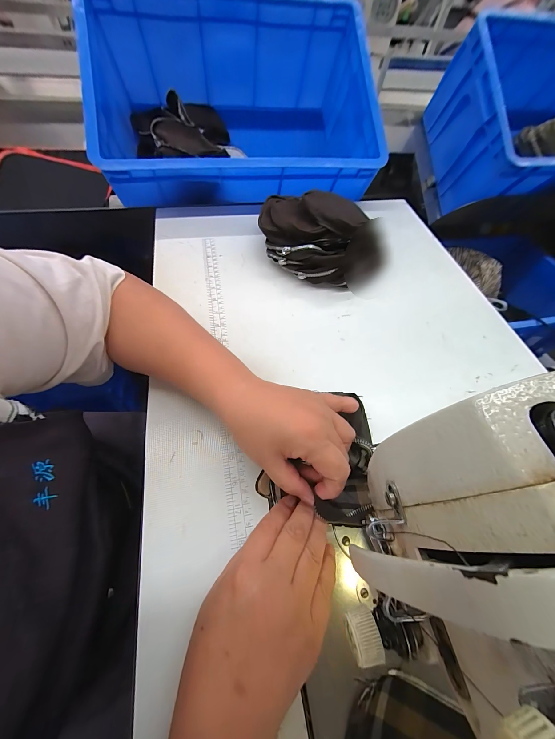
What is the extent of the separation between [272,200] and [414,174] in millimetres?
564

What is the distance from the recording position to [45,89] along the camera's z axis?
65.8 cm

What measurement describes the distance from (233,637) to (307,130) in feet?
3.23

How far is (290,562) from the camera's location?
0.19 m

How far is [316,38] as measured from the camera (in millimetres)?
564

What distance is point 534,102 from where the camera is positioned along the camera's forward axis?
2.499ft

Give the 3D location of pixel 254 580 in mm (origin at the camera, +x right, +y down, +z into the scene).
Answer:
(-16, 144, 178)

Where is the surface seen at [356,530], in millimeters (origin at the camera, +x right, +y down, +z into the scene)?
(75, 154, 248)

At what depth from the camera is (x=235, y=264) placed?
0.44 m

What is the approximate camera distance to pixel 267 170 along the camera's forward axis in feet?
1.54

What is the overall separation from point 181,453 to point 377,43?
1.99 meters

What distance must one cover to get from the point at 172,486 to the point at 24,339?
0.18 meters

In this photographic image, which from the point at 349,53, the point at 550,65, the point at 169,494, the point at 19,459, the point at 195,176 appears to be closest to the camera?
the point at 19,459

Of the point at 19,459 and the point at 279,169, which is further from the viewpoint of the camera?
the point at 279,169

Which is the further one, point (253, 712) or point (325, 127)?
point (325, 127)

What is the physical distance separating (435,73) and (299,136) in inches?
18.70

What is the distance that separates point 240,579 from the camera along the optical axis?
0.18 metres

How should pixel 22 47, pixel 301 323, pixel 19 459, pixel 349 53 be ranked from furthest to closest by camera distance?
pixel 22 47 > pixel 349 53 > pixel 301 323 > pixel 19 459

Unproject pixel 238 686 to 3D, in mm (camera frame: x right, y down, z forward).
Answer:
(-23, 186, 152)

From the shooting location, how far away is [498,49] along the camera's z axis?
0.65m

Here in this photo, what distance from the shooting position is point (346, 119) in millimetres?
598

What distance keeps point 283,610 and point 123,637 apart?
0.27 metres
